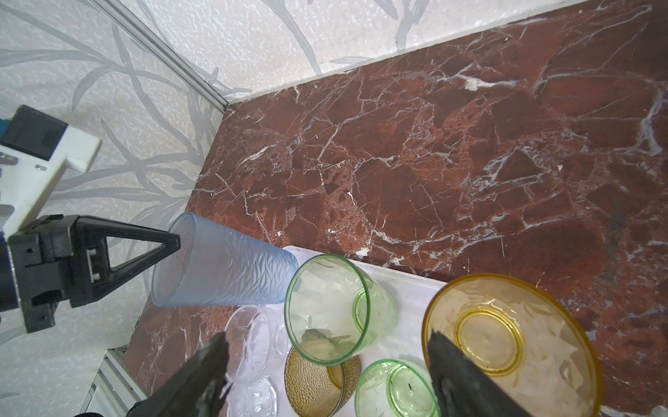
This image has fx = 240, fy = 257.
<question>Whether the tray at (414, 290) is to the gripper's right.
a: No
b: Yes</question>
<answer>b</answer>
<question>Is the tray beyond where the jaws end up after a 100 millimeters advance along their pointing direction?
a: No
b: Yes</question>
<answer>b</answer>
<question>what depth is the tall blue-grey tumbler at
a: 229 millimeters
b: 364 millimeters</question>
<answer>a</answer>
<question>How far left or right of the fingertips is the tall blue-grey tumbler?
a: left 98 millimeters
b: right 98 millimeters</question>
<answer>a</answer>
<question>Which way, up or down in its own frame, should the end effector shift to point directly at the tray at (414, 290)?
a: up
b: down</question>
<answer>b</answer>
